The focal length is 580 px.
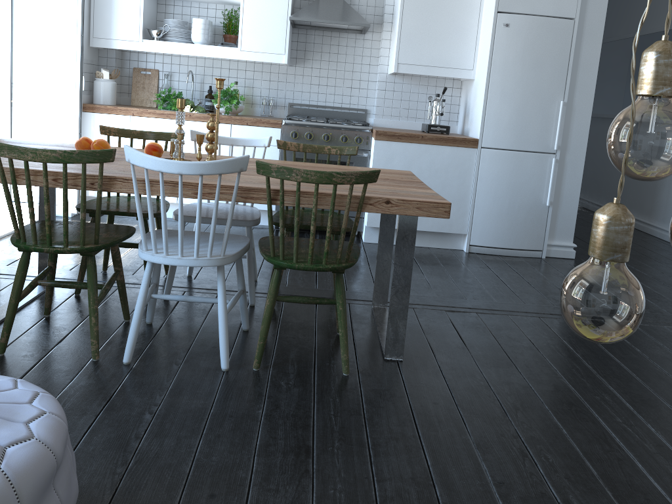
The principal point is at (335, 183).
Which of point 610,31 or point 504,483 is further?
point 610,31

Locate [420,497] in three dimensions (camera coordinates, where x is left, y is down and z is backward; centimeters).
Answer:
(-24, 87, -161)

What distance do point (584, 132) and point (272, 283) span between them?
3.14m

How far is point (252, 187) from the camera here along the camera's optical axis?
7.17 feet

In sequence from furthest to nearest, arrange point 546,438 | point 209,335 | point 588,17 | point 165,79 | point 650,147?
point 165,79
point 588,17
point 209,335
point 546,438
point 650,147

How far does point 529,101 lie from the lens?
4281 millimetres

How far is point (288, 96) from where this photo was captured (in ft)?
16.7

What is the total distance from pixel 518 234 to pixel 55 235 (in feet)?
10.8

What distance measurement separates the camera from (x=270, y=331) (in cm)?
264

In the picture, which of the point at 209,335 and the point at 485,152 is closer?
the point at 209,335

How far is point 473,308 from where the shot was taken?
10.4 ft

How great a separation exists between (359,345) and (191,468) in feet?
3.51

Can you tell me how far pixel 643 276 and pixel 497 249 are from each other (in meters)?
1.04

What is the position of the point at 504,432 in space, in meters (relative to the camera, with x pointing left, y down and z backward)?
(-0.57, 0.85, -1.96)

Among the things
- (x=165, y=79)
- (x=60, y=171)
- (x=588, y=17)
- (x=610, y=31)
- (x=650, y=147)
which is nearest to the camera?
(x=650, y=147)

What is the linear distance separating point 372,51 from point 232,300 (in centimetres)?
321

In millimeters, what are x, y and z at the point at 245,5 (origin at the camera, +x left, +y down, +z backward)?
(718, -1412, -4598)

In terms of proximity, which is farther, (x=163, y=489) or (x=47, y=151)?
(x=47, y=151)

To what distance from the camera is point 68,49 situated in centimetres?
1262

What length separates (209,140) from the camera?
2.74 meters

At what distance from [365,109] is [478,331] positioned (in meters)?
2.66

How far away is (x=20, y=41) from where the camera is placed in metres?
13.5

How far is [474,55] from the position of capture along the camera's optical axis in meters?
4.56
